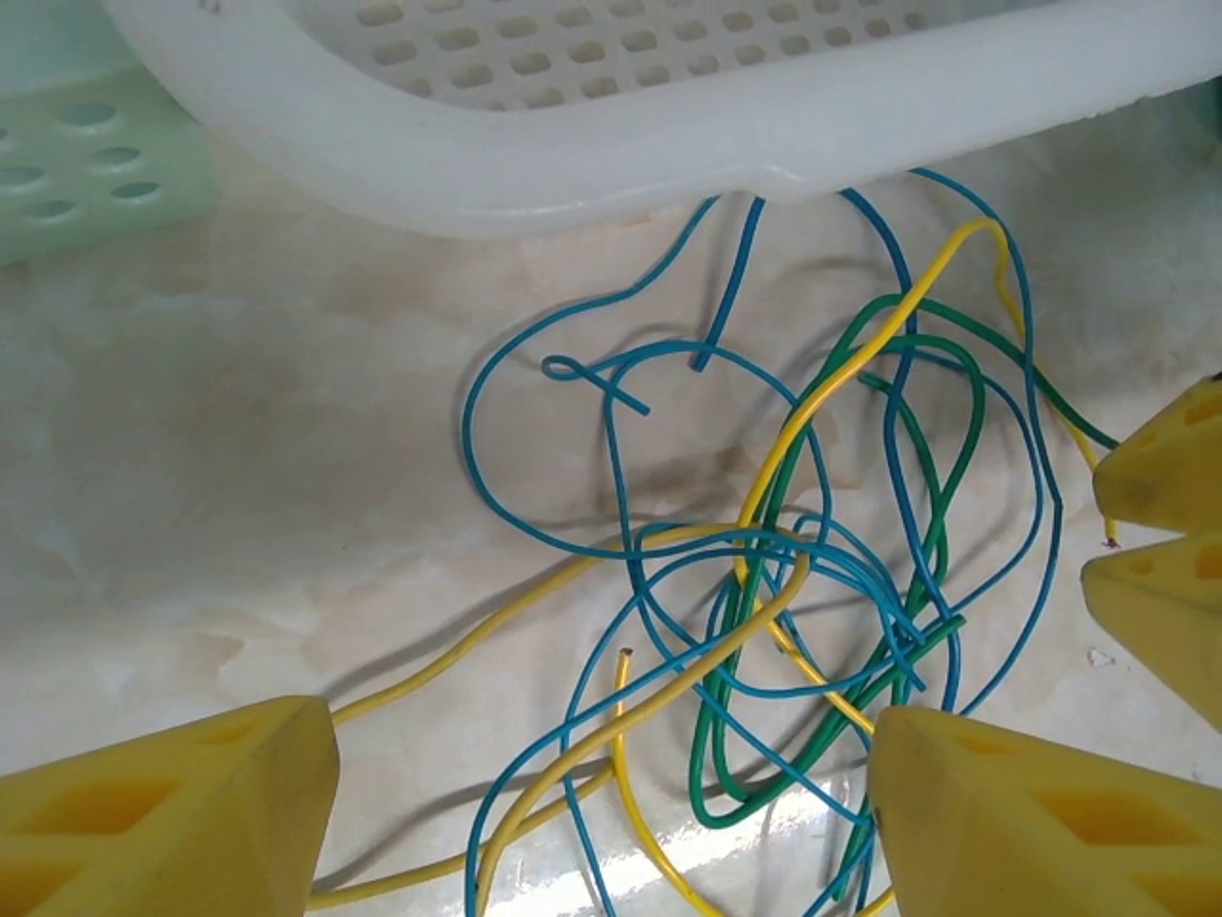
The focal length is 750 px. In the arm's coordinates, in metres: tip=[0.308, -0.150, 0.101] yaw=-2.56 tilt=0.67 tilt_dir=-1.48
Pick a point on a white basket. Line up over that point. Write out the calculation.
White basket: at (434, 115)
Going straight down, the gripper lands at: (474, 657)
Gap right in the image ≈ -0.025 m
Gap up in the image ≈ 0.067 m
Image right, in the arm's axes = (cos(yaw), sin(yaw)) = (cos(-2.56), sin(-2.56)) = (-0.836, -0.549)
Image up, in the arm's axes = (-sin(yaw), cos(yaw)) = (0.549, -0.836)
Move = gap right × image right + gap up × image up = -0.025 × (-0.836, -0.549) + 0.067 × (0.549, -0.836) = (0.058, -0.042) m
Target = tip + move = (0.308, -0.150) + (0.058, -0.042) = (0.366, -0.192) m
Distance to move = √(0.058² + (-0.042)²) = 0.072 m
Lined up to begin with (within 0.02 m)? 0.072 ≥ 0.02, so no
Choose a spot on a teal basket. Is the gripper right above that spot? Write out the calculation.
Teal basket: at (104, 161)
Going straight down, the gripper lands at: (474, 657)
Gap right in the image ≈ -0.072 m
Gap up in the image ≈ 0.088 m
Image right, in the arm's axes = (cos(yaw), sin(yaw)) = (cos(-2.56), sin(-2.56)) = (-0.836, -0.549)
Image up, in the arm's axes = (-sin(yaw), cos(yaw)) = (0.549, -0.836)
Move = gap right × image right + gap up × image up = -0.072 × (-0.836, -0.549) + 0.088 × (0.549, -0.836) = (0.109, -0.034) m
Target = tip + move = (0.308, -0.150) + (0.109, -0.034) = (0.417, -0.184) m
Distance to move = √(0.109² + (-0.034)²) = 0.114 m
Lined up (within 0.02 m)? 0.114 ≥ 0.02, so no
